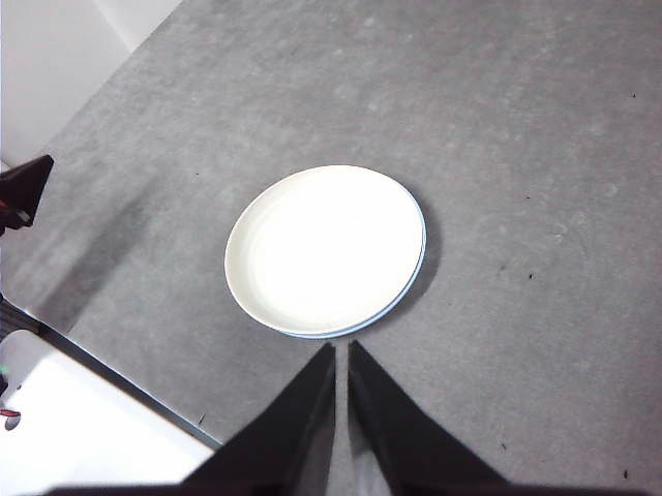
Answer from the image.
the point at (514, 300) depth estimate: 41.1 cm
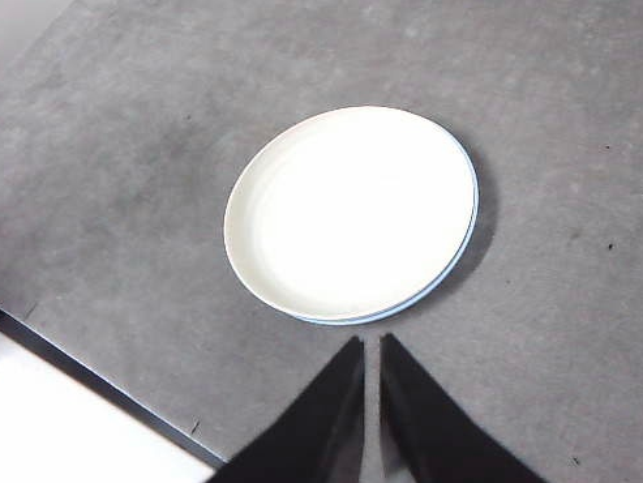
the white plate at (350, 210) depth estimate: 49.0 cm
